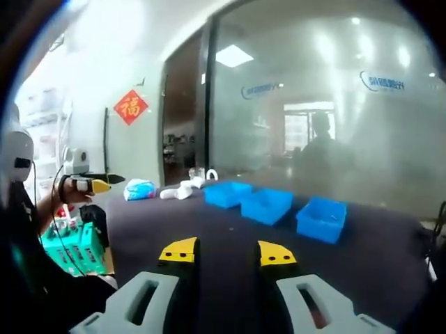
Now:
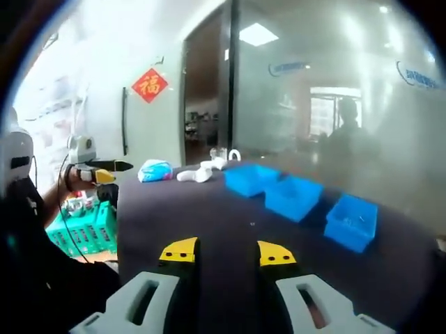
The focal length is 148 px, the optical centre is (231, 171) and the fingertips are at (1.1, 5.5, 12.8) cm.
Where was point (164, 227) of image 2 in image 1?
[153, 238]
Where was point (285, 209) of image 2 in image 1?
[259, 215]
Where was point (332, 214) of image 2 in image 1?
[302, 214]
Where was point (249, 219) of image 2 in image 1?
[228, 226]
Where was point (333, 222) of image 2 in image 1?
[304, 220]
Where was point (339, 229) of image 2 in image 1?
[310, 226]
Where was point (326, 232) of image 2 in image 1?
[298, 230]
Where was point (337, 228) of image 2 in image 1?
[309, 225]
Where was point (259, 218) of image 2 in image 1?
[237, 225]
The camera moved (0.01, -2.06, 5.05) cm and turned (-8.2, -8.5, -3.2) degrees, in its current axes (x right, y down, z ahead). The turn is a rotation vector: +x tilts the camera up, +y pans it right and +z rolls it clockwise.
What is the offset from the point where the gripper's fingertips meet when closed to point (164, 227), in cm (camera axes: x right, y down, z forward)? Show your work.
Same point in image 1: (153, 238)
Lens distortion: too large to triangulate
Depth by eye ≈ 28.5 cm
Right of the camera ≈ -14.6 cm
Down from the camera ≈ 12.2 cm
From the fingertips = (right, down, depth) - fingertips = (-14.6, 12.2, 28.5) - (1.1, 5.5, 12.8) = (-15.7, 6.7, 15.7) cm
Between the fingers? no
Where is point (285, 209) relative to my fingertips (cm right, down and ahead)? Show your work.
Same point in image 1: (259, 215)
Lens distortion: small
Without the rotation = (259, 215) rotated by (8.2, 8.5, 3.2) degrees = (279, 196)
Disparity in y = 196 - 209 = -13 px
Pixels from centre = 196 - 171 = 25 px
Depth = (focal length * move down - pixels from centre * move ahead) / disparity = (148 * (-2.06) - 25 * 5.05) / (-13) = (-304.88 - 126.25) / (-13) = -431.13 / (-13) = 33.2 cm
Right of the camera ≈ 13.1 cm
Down from the camera ≈ 9.2 cm
From the fingertips = (right, down, depth) - fingertips = (13.1, 9.2, 33.2) - (1.1, 5.5, 12.8) = (12.0, 3.7, 20.4) cm
Between the fingers? no
